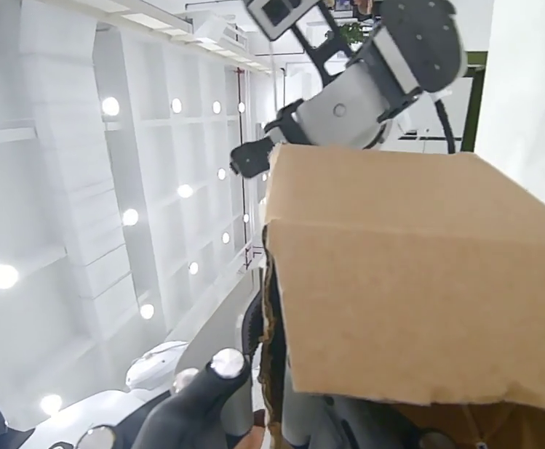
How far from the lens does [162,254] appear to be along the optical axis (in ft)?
16.472

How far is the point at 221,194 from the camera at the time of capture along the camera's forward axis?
249.74 inches

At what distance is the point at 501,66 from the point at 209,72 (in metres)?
6.022

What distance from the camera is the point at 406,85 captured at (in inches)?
7.94

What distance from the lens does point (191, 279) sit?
5699mm

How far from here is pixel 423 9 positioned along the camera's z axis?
0.168 meters

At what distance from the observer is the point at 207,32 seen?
14.675 ft

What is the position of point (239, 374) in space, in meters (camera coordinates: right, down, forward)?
(-0.008, 0.035, 0.079)

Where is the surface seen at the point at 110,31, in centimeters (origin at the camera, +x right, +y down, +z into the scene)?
(-192.1, -228.7, 429.1)

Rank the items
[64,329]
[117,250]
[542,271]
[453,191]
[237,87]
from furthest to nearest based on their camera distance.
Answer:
1. [237,87]
2. [117,250]
3. [64,329]
4. [453,191]
5. [542,271]

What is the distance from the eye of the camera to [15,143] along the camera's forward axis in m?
3.635

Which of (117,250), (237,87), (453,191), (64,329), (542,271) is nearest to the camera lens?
(542,271)

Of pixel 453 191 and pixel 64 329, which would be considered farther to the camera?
pixel 64 329

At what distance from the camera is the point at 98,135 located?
13.998ft

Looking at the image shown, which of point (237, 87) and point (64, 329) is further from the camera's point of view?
point (237, 87)

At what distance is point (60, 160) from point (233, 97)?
351.9 centimetres

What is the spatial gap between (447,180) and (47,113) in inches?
176.96

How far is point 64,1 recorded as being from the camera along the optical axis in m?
3.578

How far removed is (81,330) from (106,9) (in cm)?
367.2

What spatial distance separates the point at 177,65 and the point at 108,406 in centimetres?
550.4

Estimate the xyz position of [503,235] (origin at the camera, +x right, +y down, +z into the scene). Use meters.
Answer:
(0.048, 0.002, 0.069)

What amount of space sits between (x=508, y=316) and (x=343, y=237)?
0.110 ft
